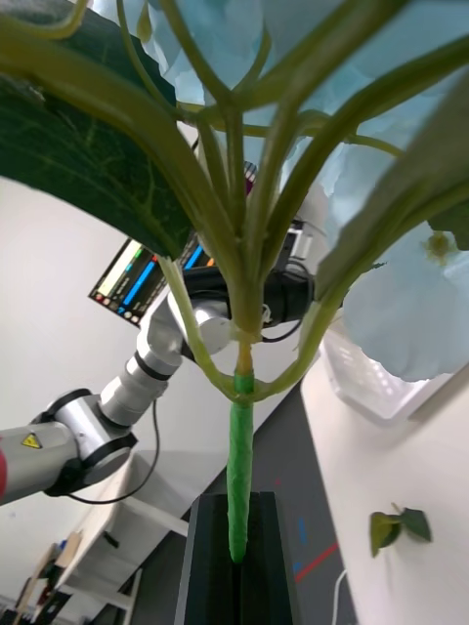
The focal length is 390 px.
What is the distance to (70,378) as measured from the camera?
2.498 meters

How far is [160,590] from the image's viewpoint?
9.436 ft

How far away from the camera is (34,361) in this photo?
7.983 ft

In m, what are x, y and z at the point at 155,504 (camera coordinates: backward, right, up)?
(-3.140, -0.606, -1.569)

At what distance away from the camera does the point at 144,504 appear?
2838 millimetres

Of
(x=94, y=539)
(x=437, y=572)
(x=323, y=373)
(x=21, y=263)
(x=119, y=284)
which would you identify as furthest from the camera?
(x=94, y=539)

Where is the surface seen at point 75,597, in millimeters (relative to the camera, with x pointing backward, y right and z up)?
(-3309, -1340, -2473)

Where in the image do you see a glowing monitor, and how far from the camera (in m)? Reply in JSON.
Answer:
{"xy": [146, 278], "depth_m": 1.969}

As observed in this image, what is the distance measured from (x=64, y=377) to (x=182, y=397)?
0.789m

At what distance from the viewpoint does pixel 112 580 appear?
3.450m

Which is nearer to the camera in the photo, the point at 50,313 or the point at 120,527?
the point at 50,313

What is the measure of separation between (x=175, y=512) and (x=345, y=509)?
2.952 meters

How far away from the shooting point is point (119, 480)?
2772 mm

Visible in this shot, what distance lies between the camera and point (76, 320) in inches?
93.00

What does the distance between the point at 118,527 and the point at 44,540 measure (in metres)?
0.589

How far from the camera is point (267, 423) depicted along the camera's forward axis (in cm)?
284.2

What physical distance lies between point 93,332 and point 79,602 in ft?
8.623

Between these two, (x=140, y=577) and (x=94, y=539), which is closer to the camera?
(x=94, y=539)
